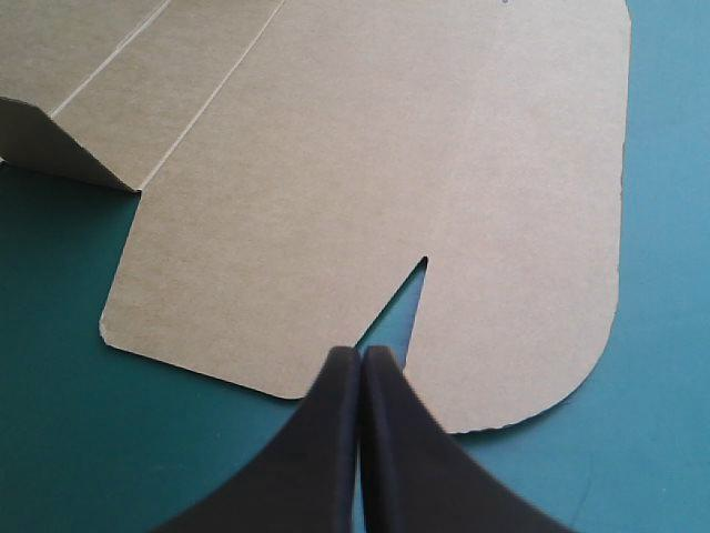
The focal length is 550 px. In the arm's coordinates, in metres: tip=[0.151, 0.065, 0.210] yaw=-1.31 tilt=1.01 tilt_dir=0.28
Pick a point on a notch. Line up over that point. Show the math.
Notch: pixel (413, 305)
Where the gripper would land: (359, 510)
Offset right in the picture ≈ 0.027 m
Offset up in the picture ≈ 0.095 m
Picture right, in the arm's axes = (cos(yaw), sin(yaw)) = (cos(-1.31), sin(-1.31)) = (0.258, -0.966)
Picture up, in the arm's axes = (-sin(yaw), cos(yaw)) = (0.966, 0.258)
Move = offset right × picture right + offset up × picture up = 0.027 × (0.258, -0.966) + 0.095 × (0.966, 0.258) = (0.099, -0.002) m
Goal = tip + move = (0.151, 0.065) + (0.099, -0.002) = (0.250, 0.063) m
Distance to move = √(0.099² + (-0.002)²) = 0.099 m
Lined up before moving (within 0.02 m)? 0.099 ≥ 0.02, so no
